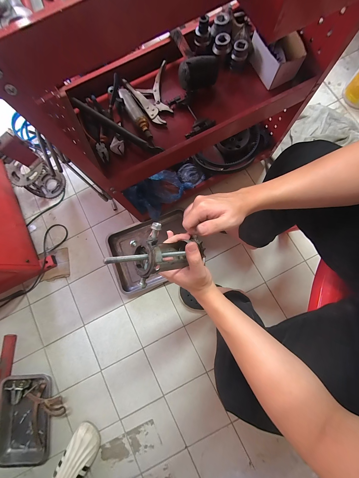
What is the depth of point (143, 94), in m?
0.546
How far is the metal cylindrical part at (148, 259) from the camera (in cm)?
26.7
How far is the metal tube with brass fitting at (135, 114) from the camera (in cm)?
53.1
